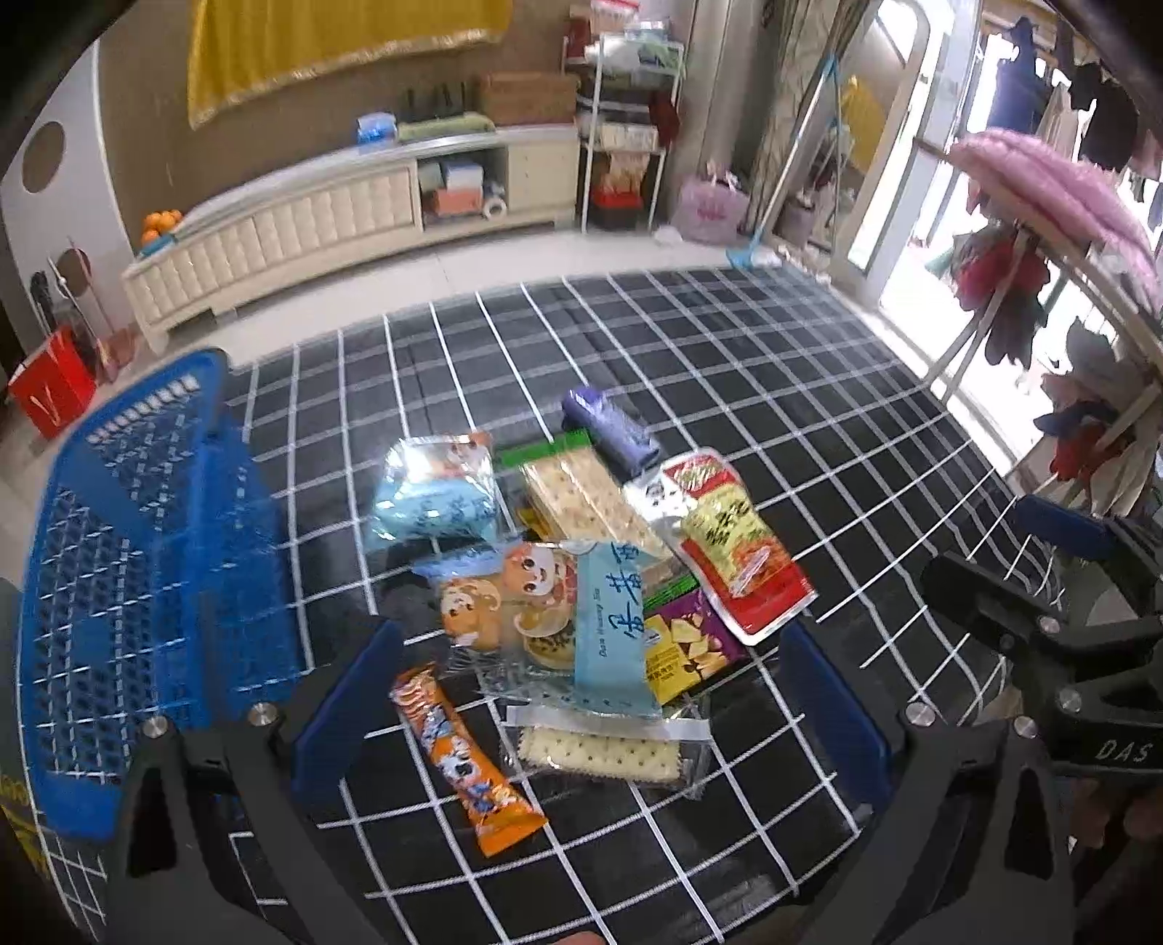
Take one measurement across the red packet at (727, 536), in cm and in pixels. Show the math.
Real size ≈ 5.6 cm
Endpoints: (689, 567), (757, 514)
Apparent size = sqrt((757 - 689)^2 + (567 - 514)^2) = 86 px
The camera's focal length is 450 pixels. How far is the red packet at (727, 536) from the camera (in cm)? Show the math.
Depth = focal length * real size / apparent size = 450 * 5.6 / 86 = 29.3 cm
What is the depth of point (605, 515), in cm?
27.5
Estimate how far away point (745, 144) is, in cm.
139.0
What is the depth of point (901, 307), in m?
1.486
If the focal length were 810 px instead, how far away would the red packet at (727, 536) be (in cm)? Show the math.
Depth = focal length * real size / apparent size = 810 * 5.6 / 86 = 52.7 cm
